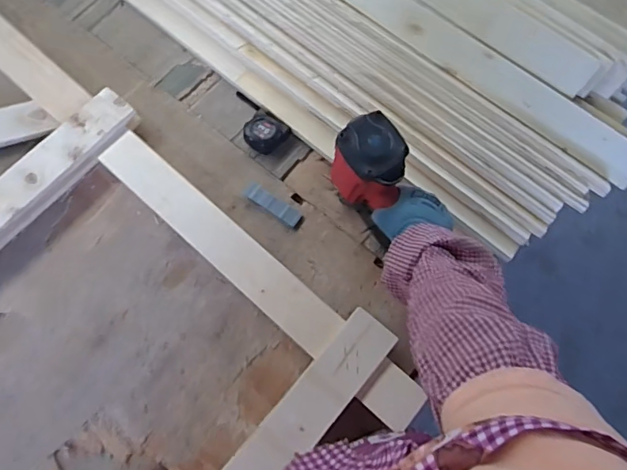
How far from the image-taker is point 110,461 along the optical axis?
2.350 feet

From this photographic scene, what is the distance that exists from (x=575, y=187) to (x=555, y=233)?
78.2 centimetres

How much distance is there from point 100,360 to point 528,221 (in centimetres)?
69.4

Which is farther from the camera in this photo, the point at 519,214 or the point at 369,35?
the point at 369,35

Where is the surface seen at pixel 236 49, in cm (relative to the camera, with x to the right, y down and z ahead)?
(-14.1, -34.1, 87.0)

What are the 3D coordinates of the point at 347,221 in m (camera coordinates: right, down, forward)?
(0.057, -0.024, 0.814)

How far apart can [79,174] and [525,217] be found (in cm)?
72.1

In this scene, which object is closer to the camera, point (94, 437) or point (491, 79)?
point (94, 437)

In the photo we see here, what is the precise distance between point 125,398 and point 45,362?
135 millimetres

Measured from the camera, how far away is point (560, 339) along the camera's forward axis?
145.6 cm

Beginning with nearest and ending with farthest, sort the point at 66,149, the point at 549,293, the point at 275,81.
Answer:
the point at 66,149 < the point at 275,81 < the point at 549,293

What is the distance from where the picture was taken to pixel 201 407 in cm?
73.9

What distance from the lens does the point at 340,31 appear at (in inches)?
33.57

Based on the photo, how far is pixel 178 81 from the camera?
0.879 metres

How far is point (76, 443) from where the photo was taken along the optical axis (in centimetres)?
72.1

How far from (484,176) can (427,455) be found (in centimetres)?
57.2

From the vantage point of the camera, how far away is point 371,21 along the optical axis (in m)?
0.856

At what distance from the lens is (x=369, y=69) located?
32.95 inches

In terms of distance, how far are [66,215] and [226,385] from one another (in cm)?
38.6

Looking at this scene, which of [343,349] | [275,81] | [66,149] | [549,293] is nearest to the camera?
[343,349]

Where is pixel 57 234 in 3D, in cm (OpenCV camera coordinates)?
(-41.8, -0.2, 79.5)

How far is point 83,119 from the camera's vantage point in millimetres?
783

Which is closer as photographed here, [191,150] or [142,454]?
[142,454]
